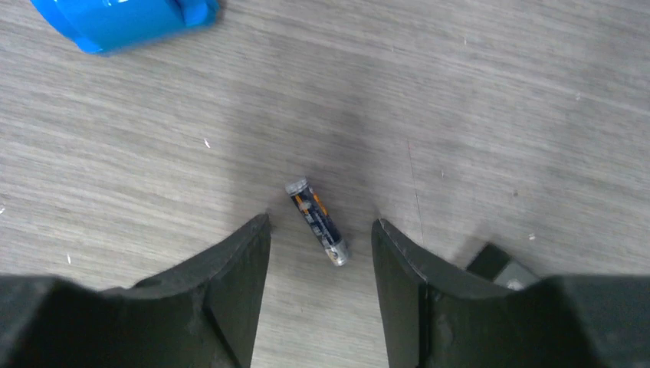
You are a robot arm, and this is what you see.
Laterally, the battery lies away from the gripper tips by 0.6 cm left.
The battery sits 14.4 cm from the camera.
